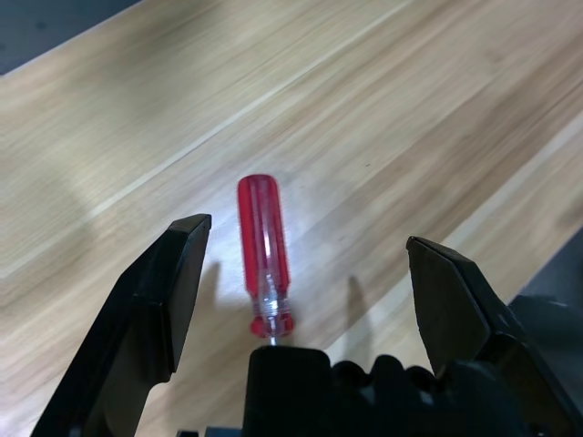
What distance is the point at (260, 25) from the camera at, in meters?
Around 0.238 meters.

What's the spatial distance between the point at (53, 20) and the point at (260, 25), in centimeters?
About 12.0 centimeters, straight-line.

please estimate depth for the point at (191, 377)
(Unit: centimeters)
It's 18.8 centimeters away.

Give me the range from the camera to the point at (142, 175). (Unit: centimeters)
That's 21.2 centimeters.

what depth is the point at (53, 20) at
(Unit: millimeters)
Depth: 204 millimeters.

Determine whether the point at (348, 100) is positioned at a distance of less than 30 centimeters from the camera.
Yes

